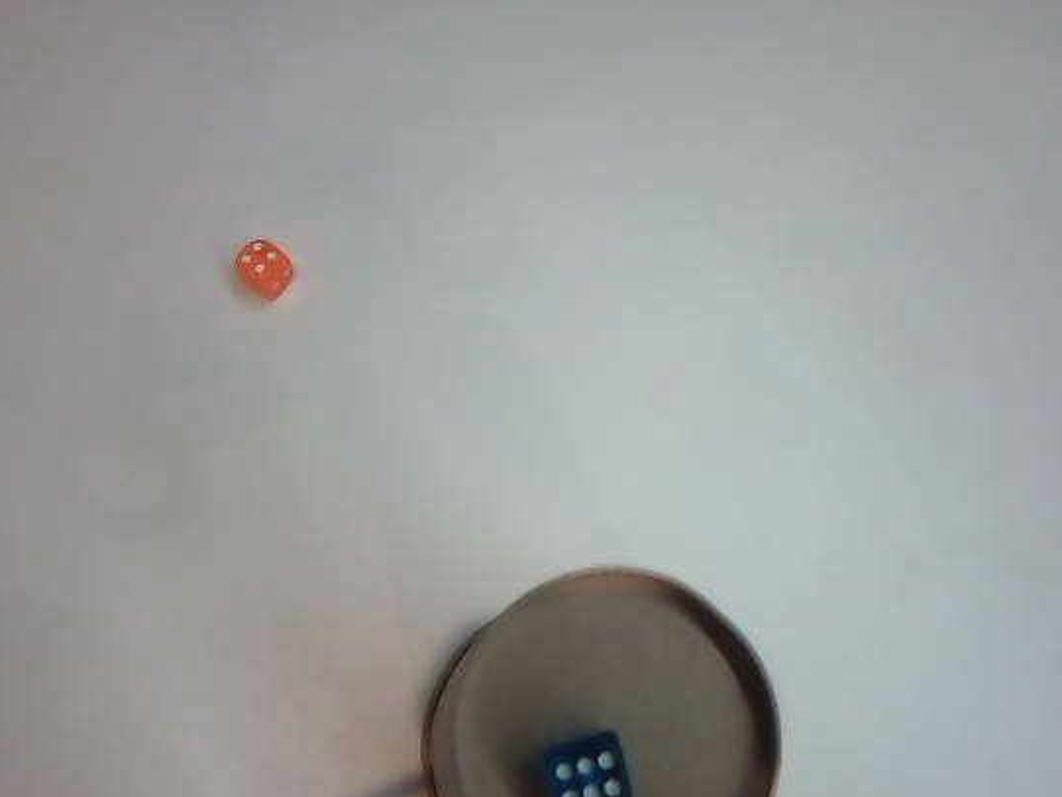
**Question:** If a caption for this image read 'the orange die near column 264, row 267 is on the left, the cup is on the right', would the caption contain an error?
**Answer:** No

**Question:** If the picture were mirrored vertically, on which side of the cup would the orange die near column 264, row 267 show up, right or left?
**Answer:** Left

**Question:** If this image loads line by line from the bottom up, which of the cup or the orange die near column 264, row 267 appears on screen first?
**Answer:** The cup

